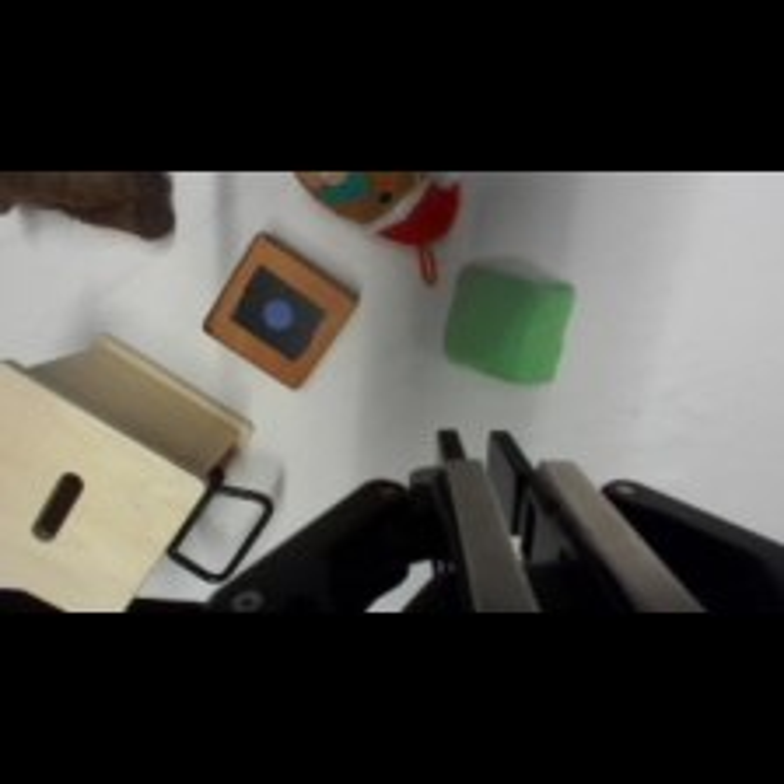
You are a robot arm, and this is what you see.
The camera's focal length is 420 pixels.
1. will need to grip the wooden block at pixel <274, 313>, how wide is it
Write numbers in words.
Nine centimetres
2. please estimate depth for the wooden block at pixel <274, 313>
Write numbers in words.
Thirty-three centimetres
